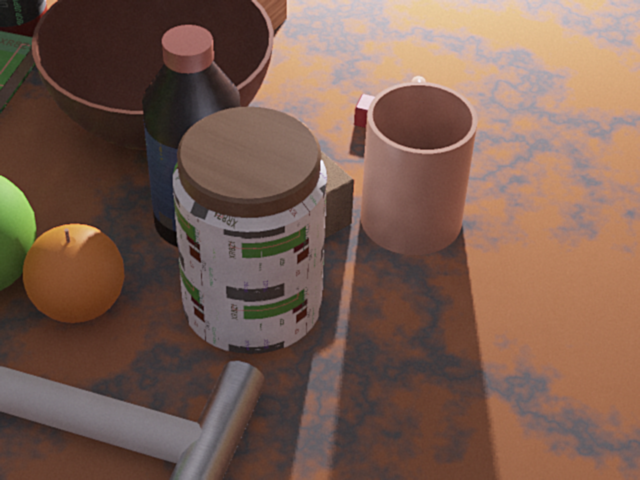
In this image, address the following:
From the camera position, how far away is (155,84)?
0.75 metres

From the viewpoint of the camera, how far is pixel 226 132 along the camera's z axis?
702mm

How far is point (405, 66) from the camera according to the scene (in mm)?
962

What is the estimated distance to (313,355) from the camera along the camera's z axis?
2.495ft

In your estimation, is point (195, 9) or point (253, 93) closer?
point (253, 93)

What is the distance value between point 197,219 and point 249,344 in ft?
0.33

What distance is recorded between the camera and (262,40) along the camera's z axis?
0.90 m

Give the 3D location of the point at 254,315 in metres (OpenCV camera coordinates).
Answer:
(-0.039, 0.044, 0.727)

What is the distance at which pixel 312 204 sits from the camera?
69.0cm

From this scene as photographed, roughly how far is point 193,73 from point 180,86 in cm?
1.1

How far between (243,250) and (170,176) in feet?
0.37

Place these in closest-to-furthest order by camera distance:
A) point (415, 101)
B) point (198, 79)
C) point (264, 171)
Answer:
point (264, 171), point (198, 79), point (415, 101)

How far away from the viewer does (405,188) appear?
0.78m

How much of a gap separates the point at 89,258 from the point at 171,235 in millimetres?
87

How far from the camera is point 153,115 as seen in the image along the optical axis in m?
0.75

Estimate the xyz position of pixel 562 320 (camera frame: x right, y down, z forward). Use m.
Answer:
(0.154, 0.051, 0.785)

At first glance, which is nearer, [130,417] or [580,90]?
[130,417]
